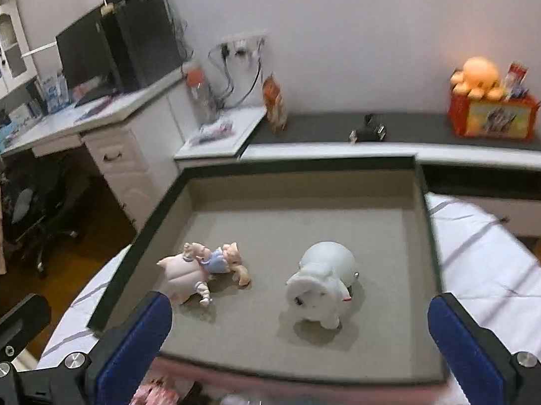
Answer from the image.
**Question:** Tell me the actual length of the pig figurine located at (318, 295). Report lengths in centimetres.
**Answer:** around 6.6 cm

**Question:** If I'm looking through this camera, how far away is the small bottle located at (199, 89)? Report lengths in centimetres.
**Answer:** About 121.4 cm from the camera.

